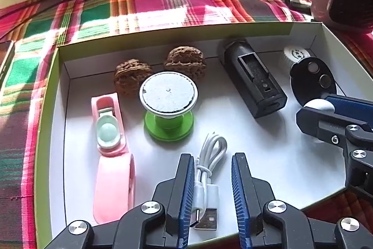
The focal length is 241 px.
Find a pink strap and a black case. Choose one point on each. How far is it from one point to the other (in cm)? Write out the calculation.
Pink strap: at (112, 154), depth: about 11.9 cm
Black case: at (253, 79), depth: about 16.8 cm
Gap across the image: about 9.3 cm
Depth gap = 16.8 - 11.9 = 4.9 cm
Total distance = sqrt(gap across the image^2 + depth gap^2) = sqrt(9.3^2 + 4.9^2) = 10.5 cm
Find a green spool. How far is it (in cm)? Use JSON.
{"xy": [169, 107], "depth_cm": 13.0}
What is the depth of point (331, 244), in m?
0.061
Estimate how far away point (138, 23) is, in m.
0.231
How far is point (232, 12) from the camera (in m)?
0.268
